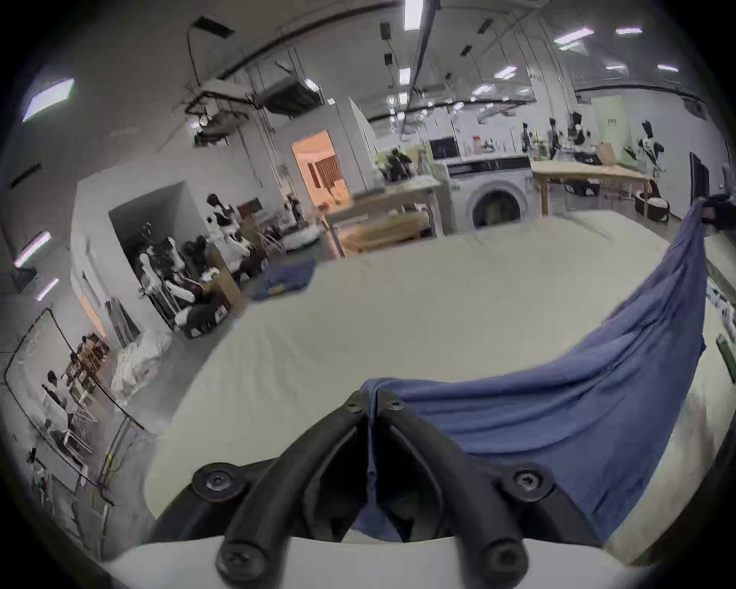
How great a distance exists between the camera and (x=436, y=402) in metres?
0.281

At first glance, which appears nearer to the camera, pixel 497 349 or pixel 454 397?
pixel 454 397

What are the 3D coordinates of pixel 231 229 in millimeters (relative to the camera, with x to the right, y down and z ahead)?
(-2233, -1078, 3007)

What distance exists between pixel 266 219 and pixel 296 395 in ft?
14.729

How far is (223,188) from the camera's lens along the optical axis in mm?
3988

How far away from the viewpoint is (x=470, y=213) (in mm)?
1208

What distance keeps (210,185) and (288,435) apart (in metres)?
5.441

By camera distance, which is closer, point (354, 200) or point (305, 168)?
point (354, 200)

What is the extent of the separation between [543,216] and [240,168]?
6.322 meters

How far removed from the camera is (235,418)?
0.390 meters

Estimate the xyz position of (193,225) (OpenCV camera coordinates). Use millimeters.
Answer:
(-3741, -1492, 3548)

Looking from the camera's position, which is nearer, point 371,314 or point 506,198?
point 371,314

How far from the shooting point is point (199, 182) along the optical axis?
3371 millimetres

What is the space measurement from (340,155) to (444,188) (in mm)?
5210

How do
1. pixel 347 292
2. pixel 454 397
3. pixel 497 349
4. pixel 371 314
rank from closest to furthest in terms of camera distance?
pixel 454 397 < pixel 497 349 < pixel 371 314 < pixel 347 292

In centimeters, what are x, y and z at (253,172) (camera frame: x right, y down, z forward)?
(-308.9, -331.8, 477.1)

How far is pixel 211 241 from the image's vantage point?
286.2 centimetres

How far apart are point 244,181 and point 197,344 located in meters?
4.545

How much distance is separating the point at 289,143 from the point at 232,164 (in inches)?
67.80

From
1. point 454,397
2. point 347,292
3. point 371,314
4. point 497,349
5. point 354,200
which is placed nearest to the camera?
point 454,397

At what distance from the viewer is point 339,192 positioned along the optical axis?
5.811 metres

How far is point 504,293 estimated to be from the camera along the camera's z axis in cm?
48.3

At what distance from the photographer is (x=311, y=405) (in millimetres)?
387
